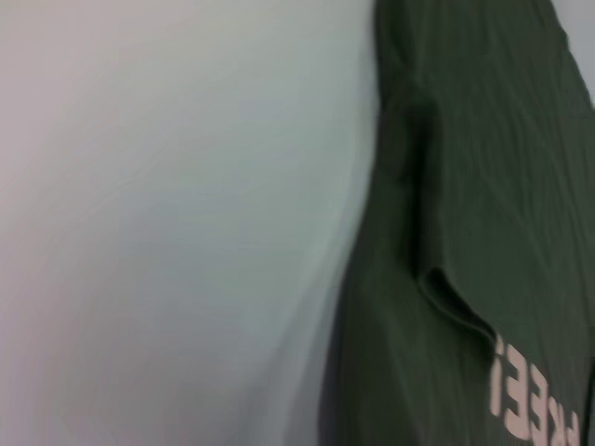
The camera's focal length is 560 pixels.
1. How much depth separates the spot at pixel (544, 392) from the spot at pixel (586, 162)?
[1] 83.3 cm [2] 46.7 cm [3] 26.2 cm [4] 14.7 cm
3
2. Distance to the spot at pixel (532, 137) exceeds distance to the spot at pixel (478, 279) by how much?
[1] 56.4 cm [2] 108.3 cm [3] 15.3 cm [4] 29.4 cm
3
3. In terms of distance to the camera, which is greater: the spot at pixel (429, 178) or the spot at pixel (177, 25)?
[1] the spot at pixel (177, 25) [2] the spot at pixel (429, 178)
2
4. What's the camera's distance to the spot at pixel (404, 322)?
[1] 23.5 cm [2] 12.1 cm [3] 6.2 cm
1
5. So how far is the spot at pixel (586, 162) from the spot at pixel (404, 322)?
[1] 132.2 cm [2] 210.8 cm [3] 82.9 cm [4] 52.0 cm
4
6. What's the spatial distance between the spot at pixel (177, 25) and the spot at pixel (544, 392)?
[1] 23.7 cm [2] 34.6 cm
2
